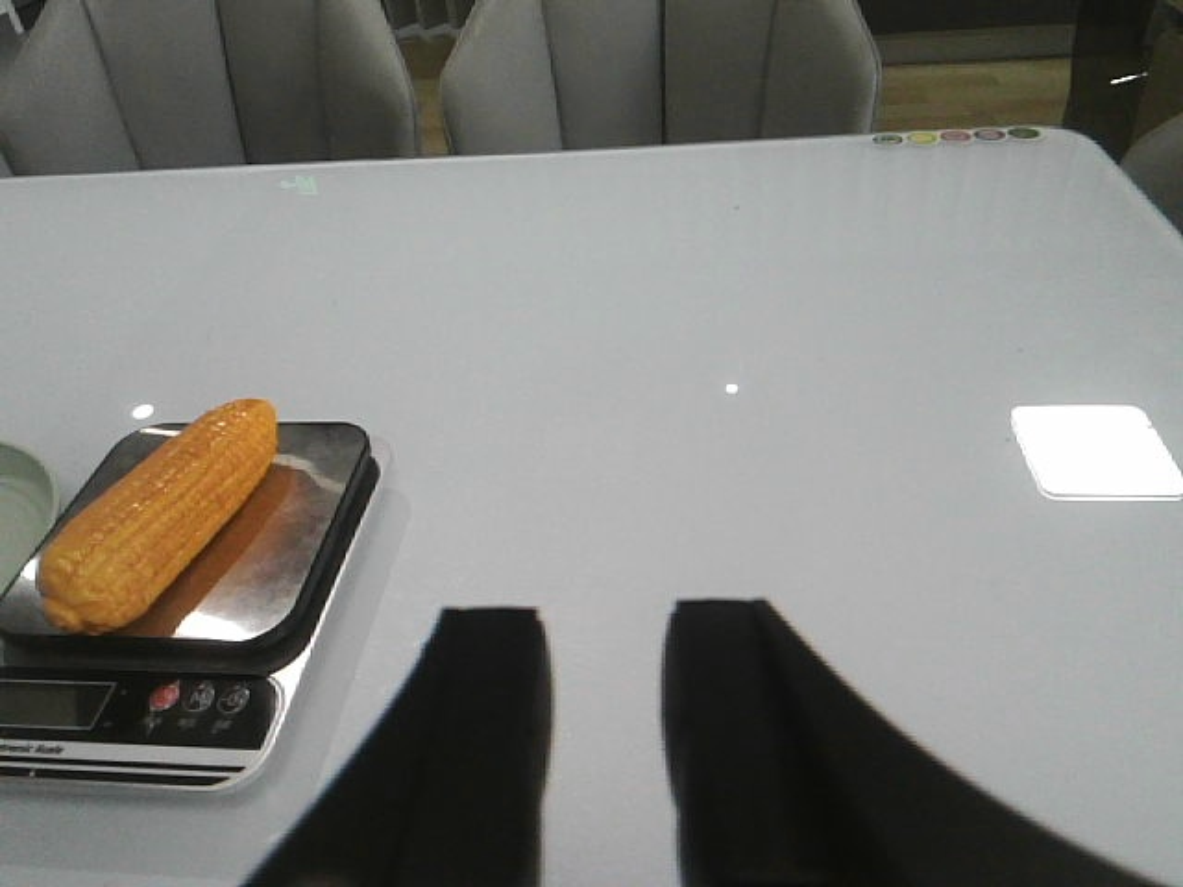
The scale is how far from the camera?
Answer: It's 36.3 cm away.
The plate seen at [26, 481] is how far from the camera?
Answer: It's 49.8 cm away.
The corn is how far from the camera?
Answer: It's 36.6 cm away.
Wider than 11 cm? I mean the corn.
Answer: no
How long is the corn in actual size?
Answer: I'd put the corn at 13.0 cm.
